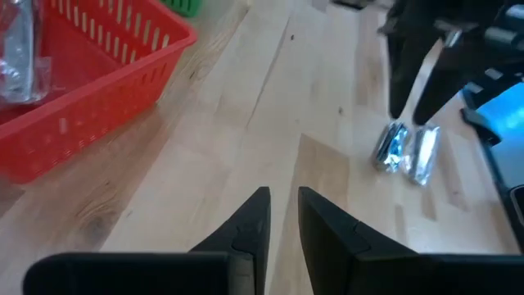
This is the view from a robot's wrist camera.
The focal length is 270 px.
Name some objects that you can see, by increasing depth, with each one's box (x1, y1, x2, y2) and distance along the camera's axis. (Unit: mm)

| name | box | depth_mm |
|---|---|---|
| clear plastic package | [0, 0, 51, 105] | 142 |
| red plastic basket | [0, 0, 196, 184] | 180 |

